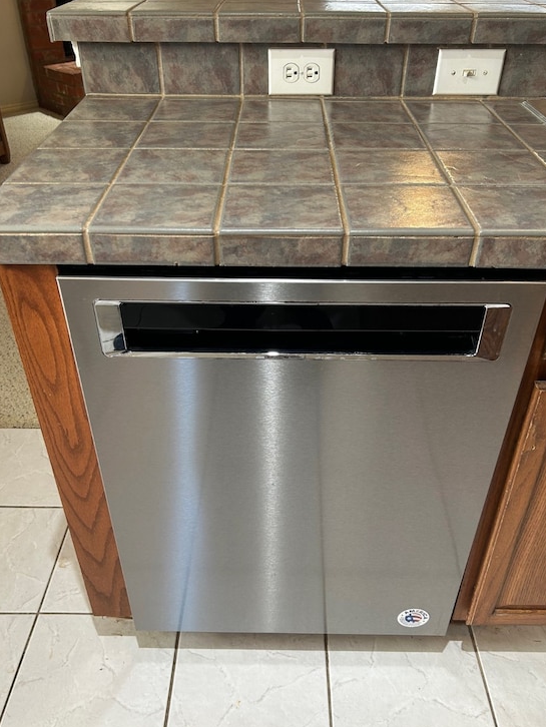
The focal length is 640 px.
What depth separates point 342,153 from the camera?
1.01 metres

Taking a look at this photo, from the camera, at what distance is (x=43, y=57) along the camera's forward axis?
14.5 ft

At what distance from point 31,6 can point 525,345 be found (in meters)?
4.57

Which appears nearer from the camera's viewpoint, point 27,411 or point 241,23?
point 241,23

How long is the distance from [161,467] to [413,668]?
71cm

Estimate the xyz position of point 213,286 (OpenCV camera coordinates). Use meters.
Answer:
(-0.07, -0.10, 0.81)

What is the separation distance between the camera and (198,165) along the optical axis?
3.17 feet

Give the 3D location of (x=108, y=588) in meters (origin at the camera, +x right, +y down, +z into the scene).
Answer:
(-0.31, 0.43, 1.20)

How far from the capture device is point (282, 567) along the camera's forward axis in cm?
113

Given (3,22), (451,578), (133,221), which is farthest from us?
(3,22)

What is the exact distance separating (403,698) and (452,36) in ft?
4.15

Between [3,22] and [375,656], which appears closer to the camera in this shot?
[375,656]

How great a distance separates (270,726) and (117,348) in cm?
79

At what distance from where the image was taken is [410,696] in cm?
123

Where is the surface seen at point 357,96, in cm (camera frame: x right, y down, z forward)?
(17, -53, 128)

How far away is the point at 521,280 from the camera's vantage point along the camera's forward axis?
81cm

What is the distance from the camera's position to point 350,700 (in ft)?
4.02

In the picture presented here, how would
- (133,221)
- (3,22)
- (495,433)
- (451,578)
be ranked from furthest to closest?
(3,22) → (451,578) → (495,433) → (133,221)

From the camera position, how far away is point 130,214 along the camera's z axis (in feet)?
2.67

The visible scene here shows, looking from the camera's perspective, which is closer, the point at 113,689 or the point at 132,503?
the point at 132,503

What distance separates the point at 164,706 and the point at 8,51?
4.48 meters

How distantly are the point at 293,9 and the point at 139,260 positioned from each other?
728 mm

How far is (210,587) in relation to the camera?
3.85 feet
